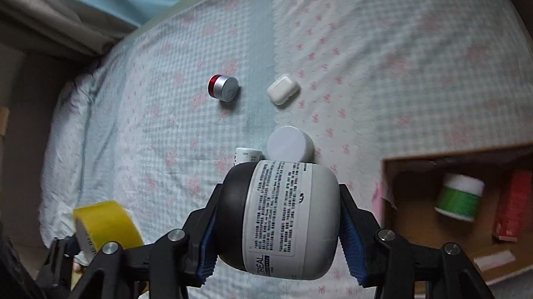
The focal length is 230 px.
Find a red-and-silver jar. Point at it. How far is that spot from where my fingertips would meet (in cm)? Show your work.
Where the fingertips would meet: pixel (281, 194), depth ≈ 12.9 cm
Red-and-silver jar: pixel (224, 88), depth ≈ 44.7 cm
Ahead = object depth - fingertip depth = 44.7 - 12.9 = 31.8 cm
Right of the fingertips ≈ -11.0 cm
Down from the fingertips ≈ -12.0 cm
Total distance = √(ahead² + right² + down²) = √(31.8² + (-11.0)² + (-12.0)²) = 35.7 cm
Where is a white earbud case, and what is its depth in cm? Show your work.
Position in the image: (283, 90)
Edge pixels: (270, 100), (293, 80)
Size in the image = √((293 - 270)² + (100 - 80)²) = 30 px
Actual size ≈ 5.6 cm
Depth = focal length × actual size / size in the image = 230 × 5.6 / 30 = 42.9 cm
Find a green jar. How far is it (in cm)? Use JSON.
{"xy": [458, 195], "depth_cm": 22.7}
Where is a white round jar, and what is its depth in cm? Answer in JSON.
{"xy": [290, 144], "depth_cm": 36.9}
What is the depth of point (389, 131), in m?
0.343
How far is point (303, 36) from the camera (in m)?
0.443
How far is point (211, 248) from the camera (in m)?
0.079
